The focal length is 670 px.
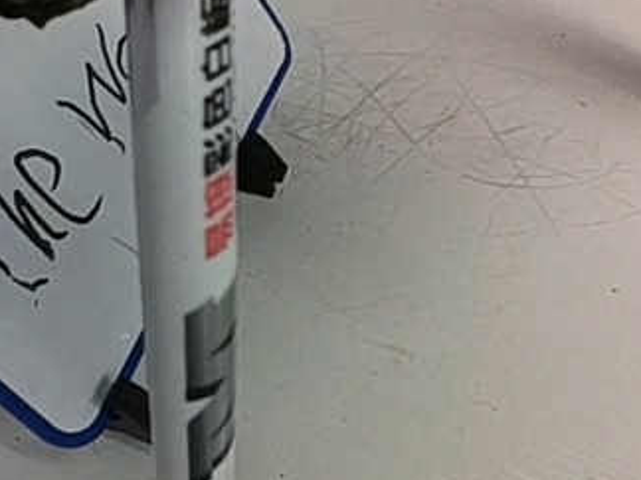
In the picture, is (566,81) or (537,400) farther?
(566,81)

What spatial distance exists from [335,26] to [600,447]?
13.54 inches

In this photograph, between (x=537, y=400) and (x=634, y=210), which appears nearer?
(x=537, y=400)

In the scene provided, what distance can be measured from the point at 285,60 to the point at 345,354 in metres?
0.199

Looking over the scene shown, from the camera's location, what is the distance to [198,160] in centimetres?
6.6

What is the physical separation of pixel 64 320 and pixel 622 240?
0.304 m

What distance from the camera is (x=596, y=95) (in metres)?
0.460

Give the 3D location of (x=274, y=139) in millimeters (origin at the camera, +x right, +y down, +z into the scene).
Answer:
(-27, -60, 398)

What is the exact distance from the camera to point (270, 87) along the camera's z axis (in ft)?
1.281

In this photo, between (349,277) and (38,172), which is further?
(349,277)

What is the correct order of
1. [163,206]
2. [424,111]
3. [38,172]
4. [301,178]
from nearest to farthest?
[163,206]
[38,172]
[301,178]
[424,111]

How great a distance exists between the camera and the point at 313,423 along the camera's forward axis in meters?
0.283

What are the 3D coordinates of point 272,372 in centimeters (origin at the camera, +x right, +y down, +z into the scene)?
(-2.1, 5.9, 29.7)

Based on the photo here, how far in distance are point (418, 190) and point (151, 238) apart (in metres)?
0.321

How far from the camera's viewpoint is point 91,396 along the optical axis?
239 mm

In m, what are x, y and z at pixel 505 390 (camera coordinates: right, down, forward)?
(0.087, 0.069, 0.301)

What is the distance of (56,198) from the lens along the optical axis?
0.798 ft

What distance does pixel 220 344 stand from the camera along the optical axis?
0.243 feet

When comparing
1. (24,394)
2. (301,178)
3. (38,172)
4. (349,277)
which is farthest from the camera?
(301,178)

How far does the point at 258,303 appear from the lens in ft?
1.054

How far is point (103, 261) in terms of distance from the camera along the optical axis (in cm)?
25.8

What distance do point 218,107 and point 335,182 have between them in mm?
314

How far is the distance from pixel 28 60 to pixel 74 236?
0.240 feet
